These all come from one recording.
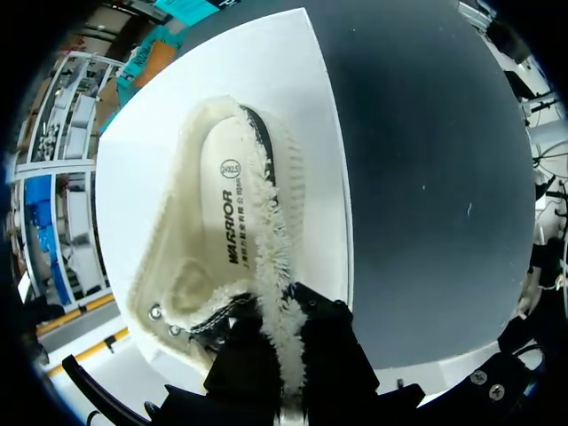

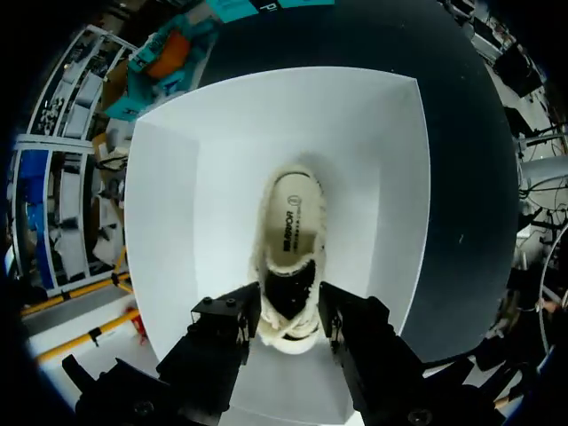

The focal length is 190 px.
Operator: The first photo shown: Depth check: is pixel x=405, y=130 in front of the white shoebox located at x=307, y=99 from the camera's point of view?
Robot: Yes
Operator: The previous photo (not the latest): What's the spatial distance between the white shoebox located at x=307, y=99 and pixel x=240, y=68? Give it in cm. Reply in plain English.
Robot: I'd say 13.0 centimeters.
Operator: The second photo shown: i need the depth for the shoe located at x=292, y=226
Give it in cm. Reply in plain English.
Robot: The depth is 23.2 centimeters.
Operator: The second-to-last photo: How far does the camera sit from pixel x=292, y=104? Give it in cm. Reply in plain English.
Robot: Roughly 19.8 centimeters.
